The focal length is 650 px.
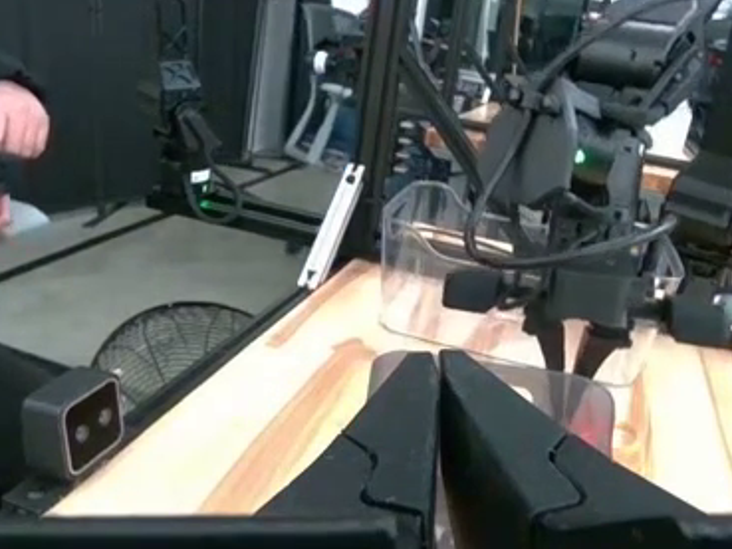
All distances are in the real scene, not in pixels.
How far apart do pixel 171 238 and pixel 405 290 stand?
8.741ft

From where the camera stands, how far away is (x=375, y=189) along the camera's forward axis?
0.706 meters

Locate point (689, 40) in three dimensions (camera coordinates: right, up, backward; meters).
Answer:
(0.207, 0.150, -0.405)

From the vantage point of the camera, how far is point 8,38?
2.599m

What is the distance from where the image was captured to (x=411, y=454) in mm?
70

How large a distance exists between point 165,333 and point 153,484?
872 millimetres

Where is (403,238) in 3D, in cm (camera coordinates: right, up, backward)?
(3.3, 3.1, -55.9)

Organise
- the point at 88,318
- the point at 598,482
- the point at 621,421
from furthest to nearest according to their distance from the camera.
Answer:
1. the point at 88,318
2. the point at 621,421
3. the point at 598,482

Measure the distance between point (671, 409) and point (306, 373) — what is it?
0.296 meters

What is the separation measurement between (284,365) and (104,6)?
2897mm

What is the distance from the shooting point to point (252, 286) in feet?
8.705

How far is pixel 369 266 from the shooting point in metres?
0.727

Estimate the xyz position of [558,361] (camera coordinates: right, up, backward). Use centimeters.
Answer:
(13.3, -6.0, -44.0)

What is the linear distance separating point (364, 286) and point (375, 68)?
226mm

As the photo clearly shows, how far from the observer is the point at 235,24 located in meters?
3.547

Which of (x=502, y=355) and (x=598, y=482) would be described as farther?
(x=502, y=355)

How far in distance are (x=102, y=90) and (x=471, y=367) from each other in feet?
10.718

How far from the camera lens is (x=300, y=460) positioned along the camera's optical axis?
402 mm

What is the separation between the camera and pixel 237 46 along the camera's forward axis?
359.9cm

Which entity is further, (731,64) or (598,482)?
(731,64)

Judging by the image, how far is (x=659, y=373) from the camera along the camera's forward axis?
0.572 metres

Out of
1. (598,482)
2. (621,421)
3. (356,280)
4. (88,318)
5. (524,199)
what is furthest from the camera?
(88,318)

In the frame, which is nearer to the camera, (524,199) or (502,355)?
(524,199)
